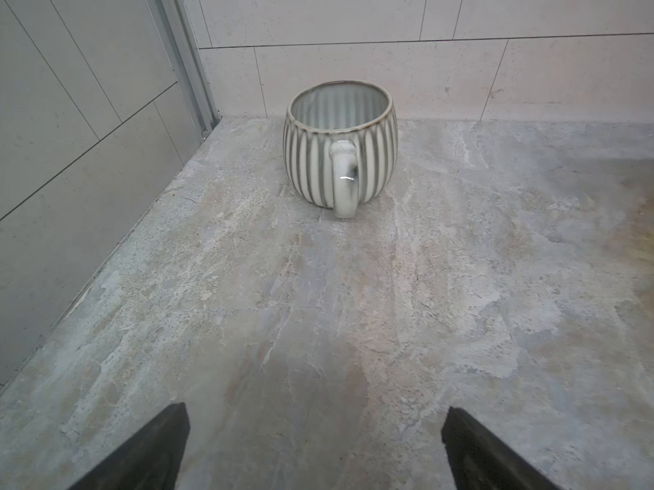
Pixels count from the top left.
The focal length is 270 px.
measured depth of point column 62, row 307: 24cm
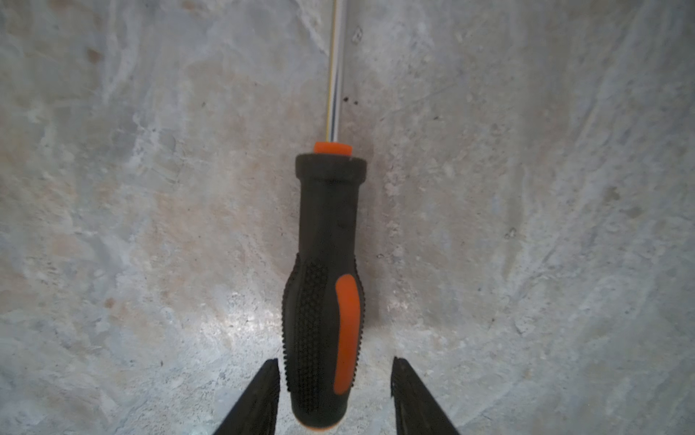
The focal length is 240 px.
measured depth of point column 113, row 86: 9cm
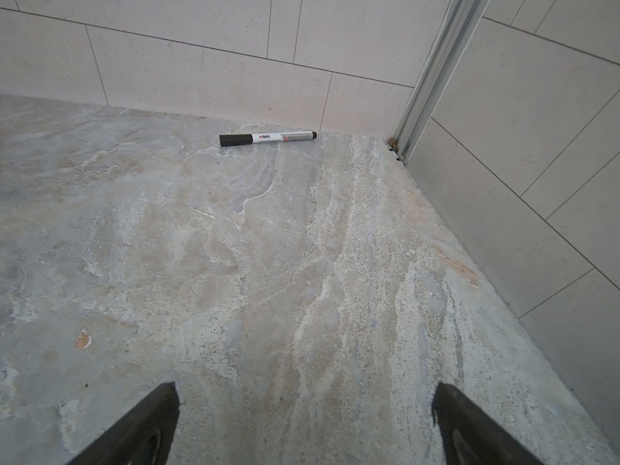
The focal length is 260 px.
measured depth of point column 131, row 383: 14cm
